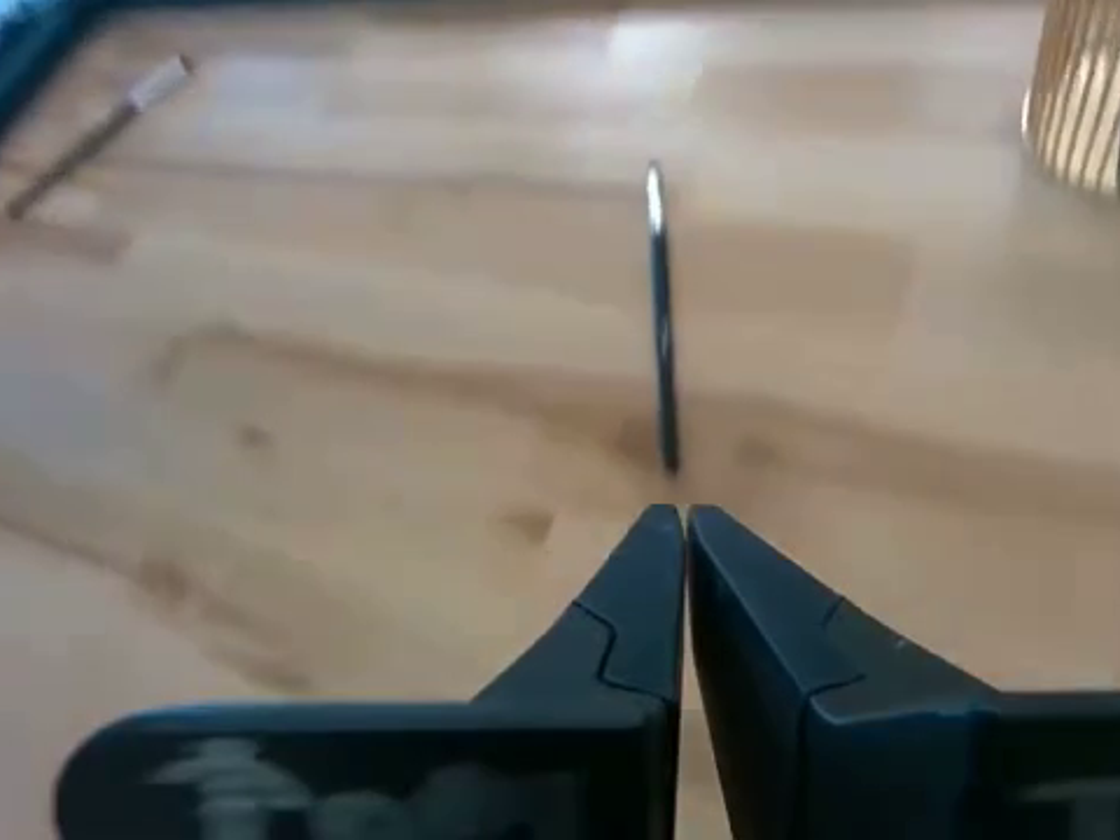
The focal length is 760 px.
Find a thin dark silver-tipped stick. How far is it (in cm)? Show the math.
Position in the image: (169, 78)
Opposite edges: (7, 211), (188, 60)
Span in pixels = sqrt((188 - 7)^2 + (211 - 60)^2) = 236 px
True span: about 15.9 cm
Distance = focal length * true span / span in pixels = 760 * 15.9 / 236 = 51.2 cm
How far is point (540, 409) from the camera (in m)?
0.290
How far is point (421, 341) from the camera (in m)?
0.325
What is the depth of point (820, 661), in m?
0.064
